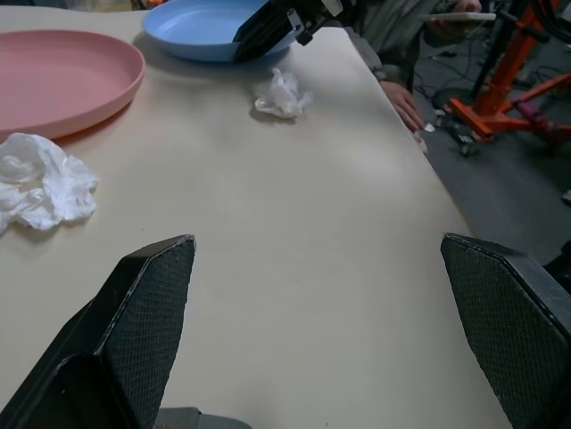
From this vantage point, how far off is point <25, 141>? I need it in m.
Somewhere near 0.21 m.
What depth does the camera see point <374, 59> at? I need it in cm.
Looks like 86 cm.
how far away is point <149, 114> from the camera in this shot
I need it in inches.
Approximately 12 in.
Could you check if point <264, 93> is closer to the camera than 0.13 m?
no
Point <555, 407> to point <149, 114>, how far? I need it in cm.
Best guess: 32 cm.
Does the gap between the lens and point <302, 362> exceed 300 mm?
no
